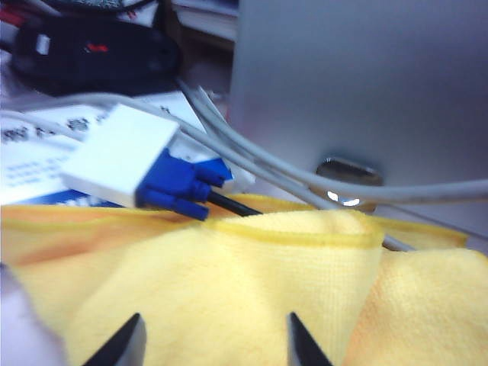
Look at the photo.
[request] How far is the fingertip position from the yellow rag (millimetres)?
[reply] 60 millimetres
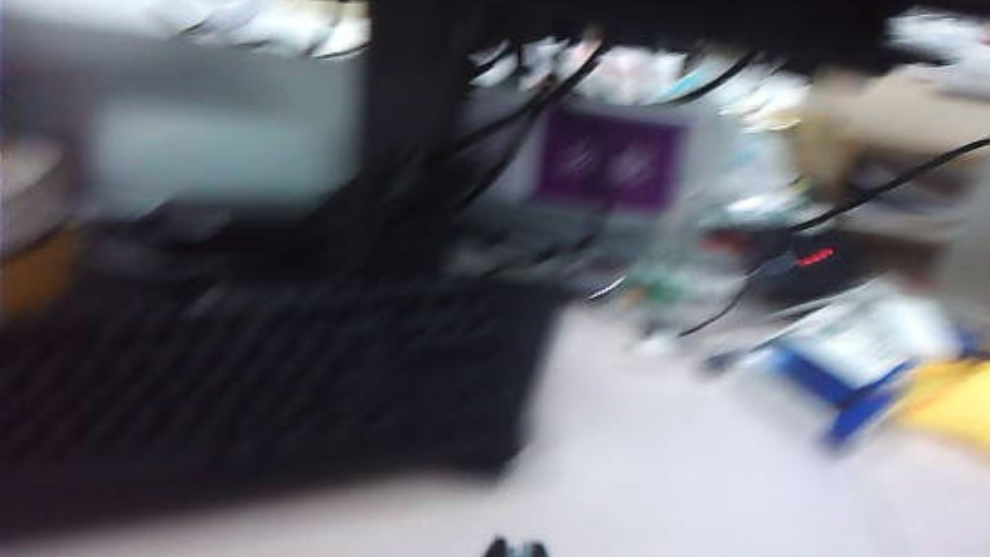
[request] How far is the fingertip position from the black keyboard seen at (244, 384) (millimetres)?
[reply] 420 millimetres
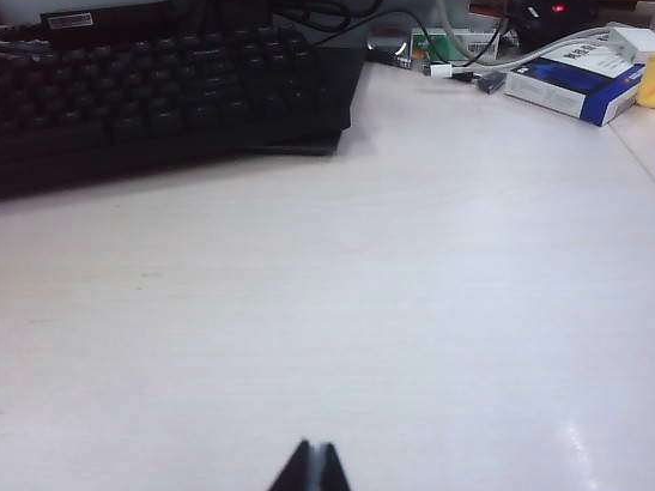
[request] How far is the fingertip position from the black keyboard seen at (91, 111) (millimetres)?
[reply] 348 millimetres
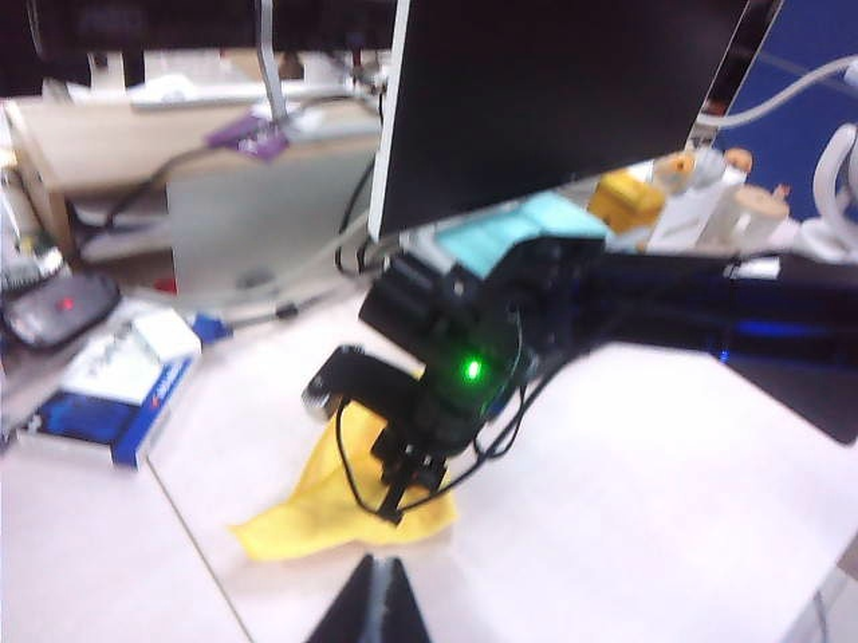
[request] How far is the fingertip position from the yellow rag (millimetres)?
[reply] 415 millimetres
